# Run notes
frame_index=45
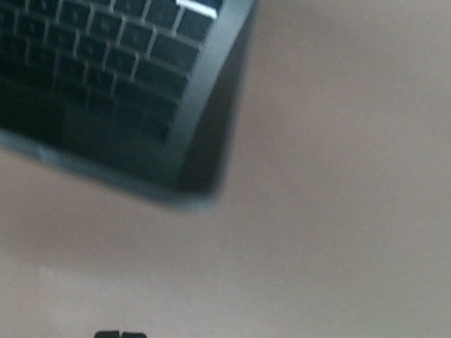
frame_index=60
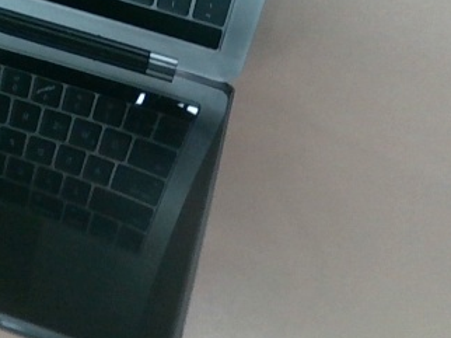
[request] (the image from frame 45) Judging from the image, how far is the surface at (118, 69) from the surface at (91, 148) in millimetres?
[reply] 61
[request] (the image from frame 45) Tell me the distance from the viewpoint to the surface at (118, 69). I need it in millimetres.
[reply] 311
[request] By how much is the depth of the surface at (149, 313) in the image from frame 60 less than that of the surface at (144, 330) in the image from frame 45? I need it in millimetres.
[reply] 287
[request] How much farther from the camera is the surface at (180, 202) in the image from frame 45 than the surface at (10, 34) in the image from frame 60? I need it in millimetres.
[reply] 82
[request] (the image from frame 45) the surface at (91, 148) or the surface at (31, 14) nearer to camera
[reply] surface at (31, 14)
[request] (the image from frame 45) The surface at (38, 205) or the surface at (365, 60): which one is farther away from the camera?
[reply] surface at (38, 205)
